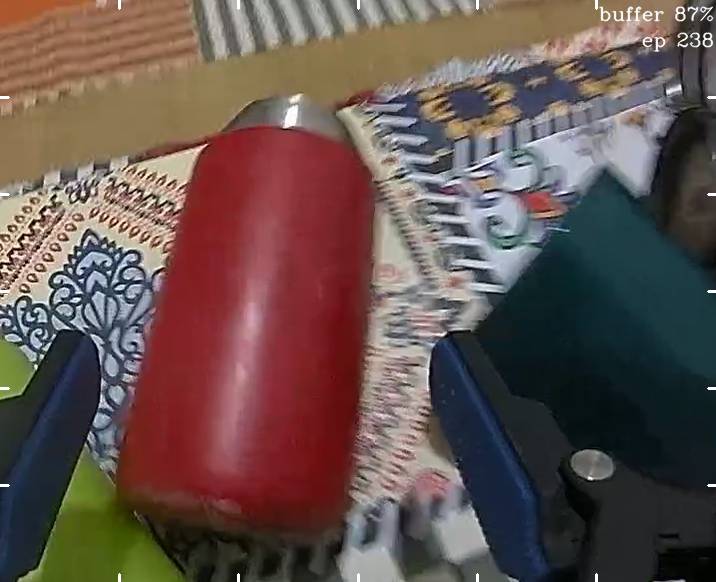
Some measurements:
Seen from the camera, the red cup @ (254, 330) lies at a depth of 14cm.
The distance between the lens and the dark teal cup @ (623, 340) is 13cm.
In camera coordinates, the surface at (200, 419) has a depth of 13cm.
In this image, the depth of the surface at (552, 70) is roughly 26cm.
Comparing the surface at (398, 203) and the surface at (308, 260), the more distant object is the surface at (398, 203).
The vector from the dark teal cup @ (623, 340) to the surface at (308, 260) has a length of 8cm.
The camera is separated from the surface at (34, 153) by 46cm.
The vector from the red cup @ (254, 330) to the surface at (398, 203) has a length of 10cm.
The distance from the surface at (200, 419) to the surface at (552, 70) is 22cm.
